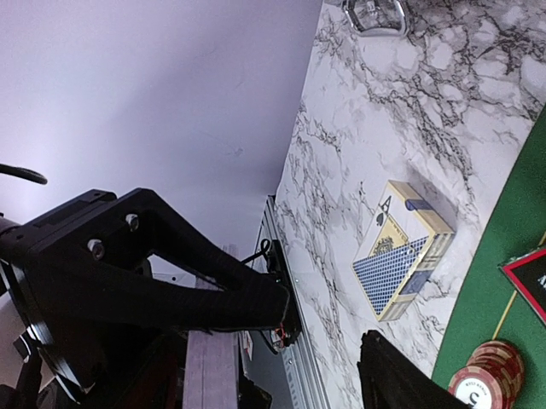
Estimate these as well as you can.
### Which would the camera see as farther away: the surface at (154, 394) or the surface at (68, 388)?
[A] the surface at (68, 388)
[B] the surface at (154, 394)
A

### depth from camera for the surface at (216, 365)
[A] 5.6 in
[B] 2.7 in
B

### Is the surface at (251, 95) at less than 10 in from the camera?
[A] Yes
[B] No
B

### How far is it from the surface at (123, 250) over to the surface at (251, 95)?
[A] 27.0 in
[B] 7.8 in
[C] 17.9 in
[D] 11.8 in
C

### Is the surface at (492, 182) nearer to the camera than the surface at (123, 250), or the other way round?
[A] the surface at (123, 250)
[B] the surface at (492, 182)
A

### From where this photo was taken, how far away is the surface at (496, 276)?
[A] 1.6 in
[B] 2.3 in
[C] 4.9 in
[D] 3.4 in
C

